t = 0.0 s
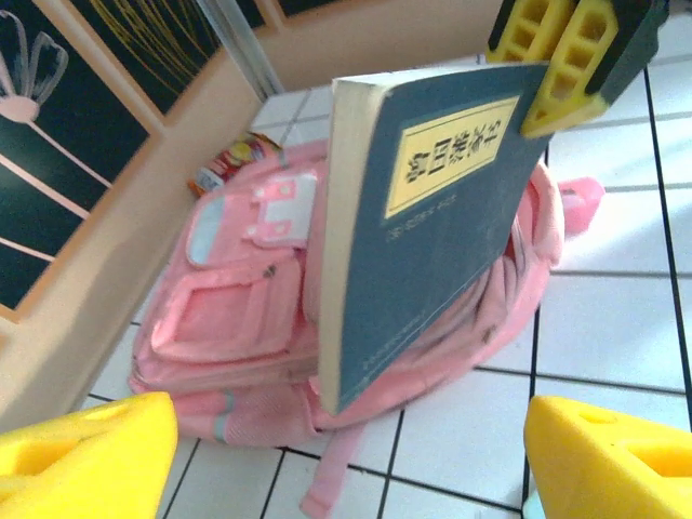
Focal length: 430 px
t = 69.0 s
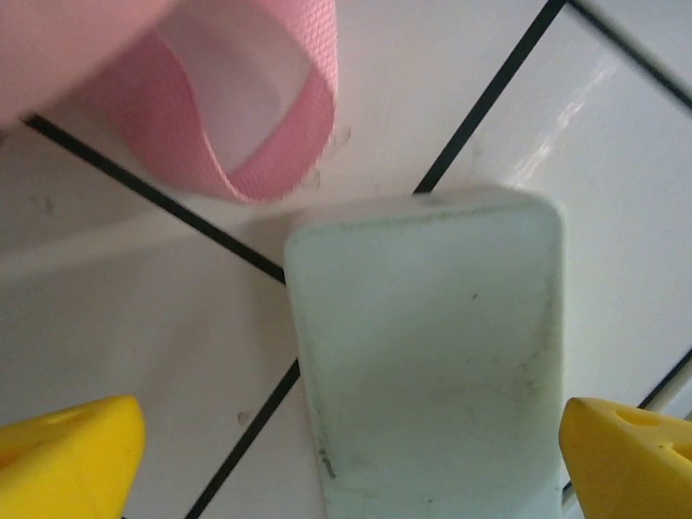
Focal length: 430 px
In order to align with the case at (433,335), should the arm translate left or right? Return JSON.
{"answer": "right"}
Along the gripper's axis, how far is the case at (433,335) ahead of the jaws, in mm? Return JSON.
{"answer_mm": 13}
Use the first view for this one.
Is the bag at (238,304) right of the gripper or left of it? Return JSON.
{"answer": "left"}
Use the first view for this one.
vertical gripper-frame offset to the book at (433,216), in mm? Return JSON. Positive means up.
{"up_mm": 13}
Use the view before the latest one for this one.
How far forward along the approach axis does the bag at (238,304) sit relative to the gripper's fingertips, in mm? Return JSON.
{"answer_mm": 302}
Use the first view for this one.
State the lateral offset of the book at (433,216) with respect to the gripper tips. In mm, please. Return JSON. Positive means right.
{"right_mm": 33}
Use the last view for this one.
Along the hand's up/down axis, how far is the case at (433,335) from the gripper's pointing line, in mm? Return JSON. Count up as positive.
{"up_mm": 13}
